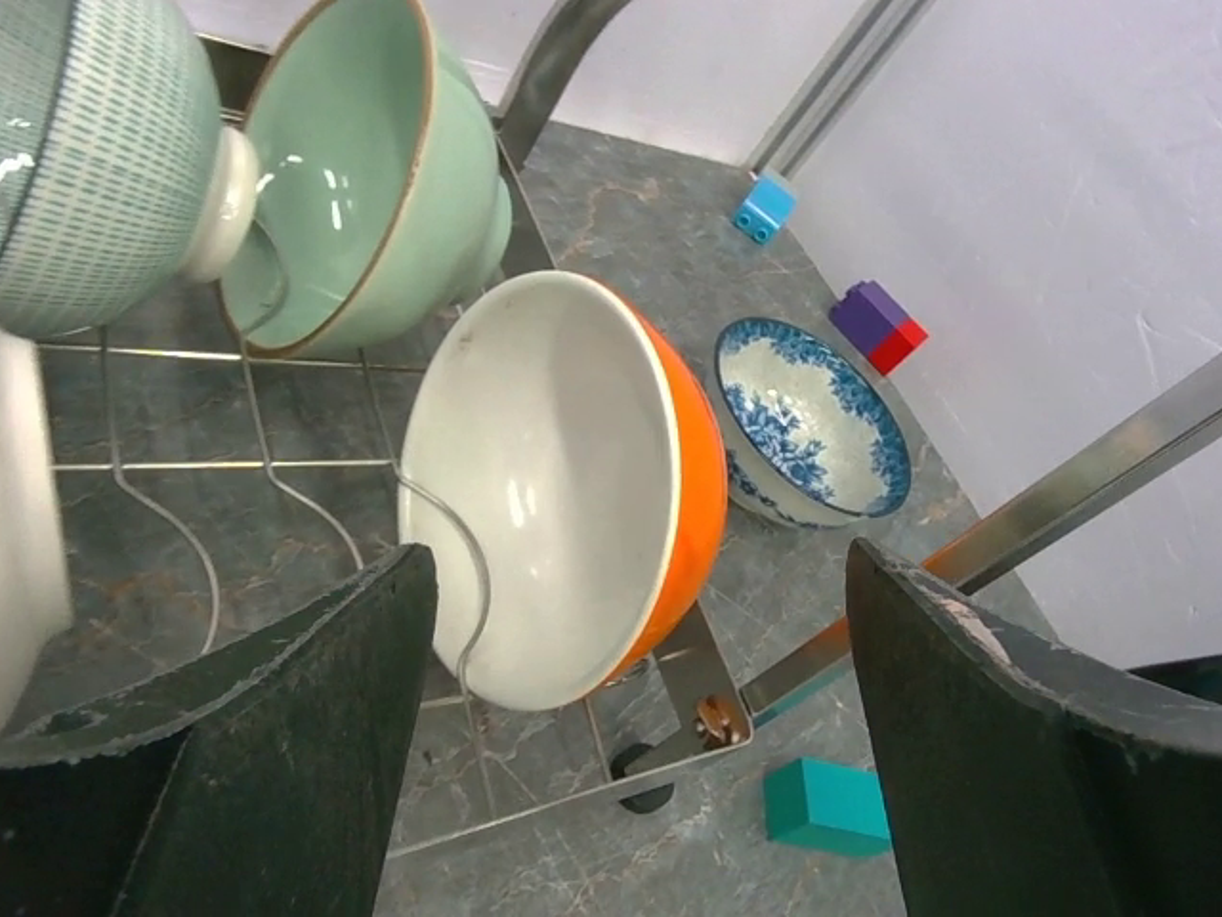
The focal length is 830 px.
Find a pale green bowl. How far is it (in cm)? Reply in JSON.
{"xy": [340, 109], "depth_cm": 29.0}
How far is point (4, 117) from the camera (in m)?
0.230
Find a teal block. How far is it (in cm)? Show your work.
Position in the image: (823, 797)
Opposite edges: (820, 851), (836, 764)
Span in pixels = √((836 − 820)² + (851 − 764)²) = 88 px
Actual span ≈ 3.4 cm
Depth = focal length × actual span ÷ span in pixels = 830 × 3.4 ÷ 88 = 32.1 cm
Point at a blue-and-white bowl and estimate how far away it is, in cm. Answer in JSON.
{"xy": [818, 459], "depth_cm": 44.5}
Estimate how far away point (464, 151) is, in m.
0.233
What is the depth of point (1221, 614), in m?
0.476
